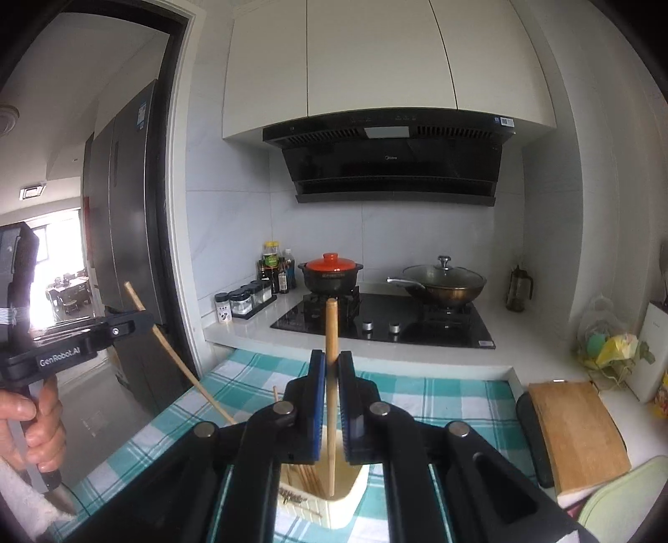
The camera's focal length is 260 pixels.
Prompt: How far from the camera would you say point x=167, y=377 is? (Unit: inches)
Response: 39

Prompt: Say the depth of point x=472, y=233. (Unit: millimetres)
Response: 1014

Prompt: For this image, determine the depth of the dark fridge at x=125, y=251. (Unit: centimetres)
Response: 88

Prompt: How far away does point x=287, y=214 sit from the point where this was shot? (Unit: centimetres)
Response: 127

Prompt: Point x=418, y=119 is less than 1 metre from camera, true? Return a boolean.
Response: true

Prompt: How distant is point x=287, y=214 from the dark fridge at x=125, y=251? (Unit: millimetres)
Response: 833

